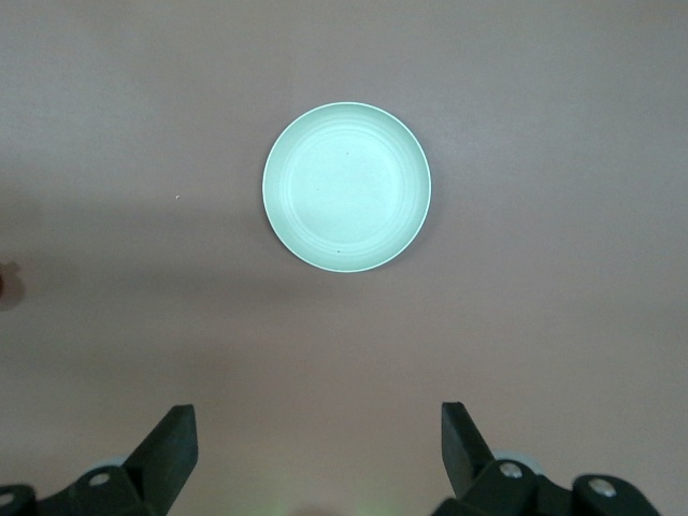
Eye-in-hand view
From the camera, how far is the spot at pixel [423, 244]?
60.3 centimeters
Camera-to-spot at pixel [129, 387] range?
64.4 centimeters
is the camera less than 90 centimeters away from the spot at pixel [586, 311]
Yes
